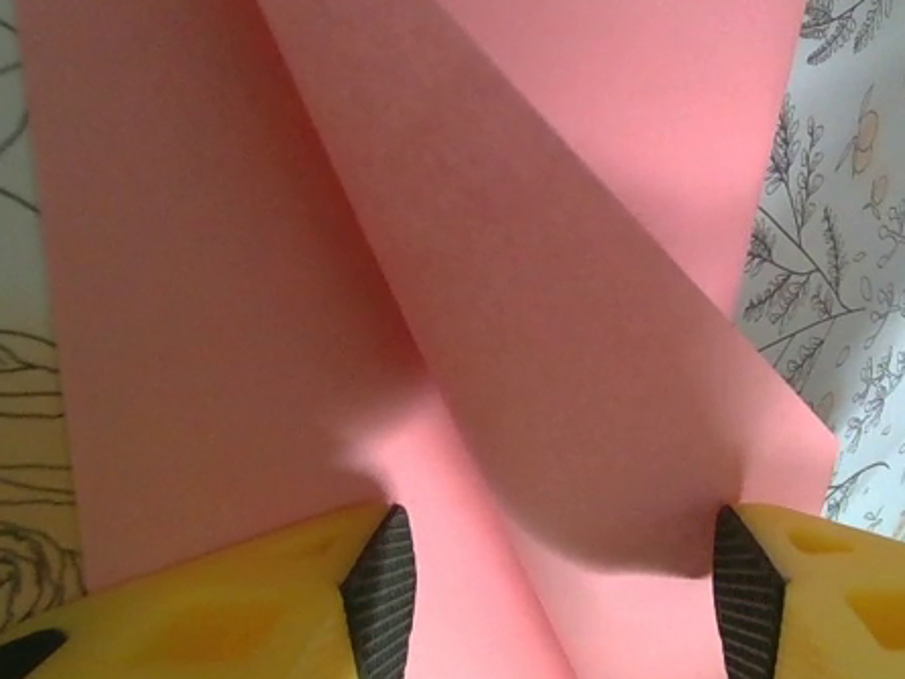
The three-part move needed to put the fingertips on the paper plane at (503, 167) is 0.6 cm to the left, 4.6 cm up and 0.1 cm forward.
